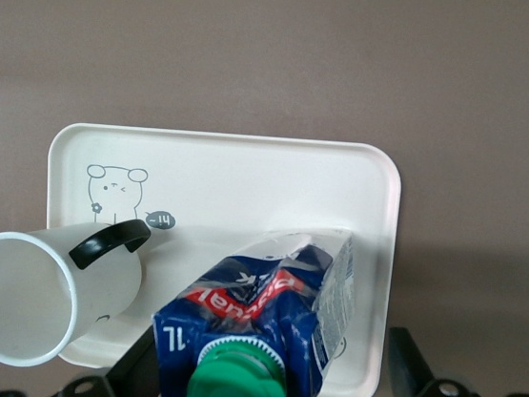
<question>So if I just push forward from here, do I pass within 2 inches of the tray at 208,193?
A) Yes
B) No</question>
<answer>B</answer>
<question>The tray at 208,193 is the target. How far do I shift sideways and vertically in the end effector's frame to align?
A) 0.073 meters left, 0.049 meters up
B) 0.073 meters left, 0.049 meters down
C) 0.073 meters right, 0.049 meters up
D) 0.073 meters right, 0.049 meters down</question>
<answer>A</answer>
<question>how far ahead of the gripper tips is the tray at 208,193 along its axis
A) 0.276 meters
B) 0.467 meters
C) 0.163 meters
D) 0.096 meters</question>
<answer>C</answer>
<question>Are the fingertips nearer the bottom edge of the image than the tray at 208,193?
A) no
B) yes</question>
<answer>B</answer>
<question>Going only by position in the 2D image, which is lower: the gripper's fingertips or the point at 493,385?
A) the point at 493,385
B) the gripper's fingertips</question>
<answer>A</answer>
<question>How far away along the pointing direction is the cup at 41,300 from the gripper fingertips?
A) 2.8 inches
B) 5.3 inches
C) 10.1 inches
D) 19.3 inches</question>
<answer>B</answer>
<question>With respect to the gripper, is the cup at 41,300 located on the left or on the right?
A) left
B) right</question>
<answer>A</answer>
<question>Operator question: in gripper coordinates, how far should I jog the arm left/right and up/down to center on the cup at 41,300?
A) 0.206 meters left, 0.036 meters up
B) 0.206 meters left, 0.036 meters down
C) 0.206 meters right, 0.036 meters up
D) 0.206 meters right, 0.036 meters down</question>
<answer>B</answer>
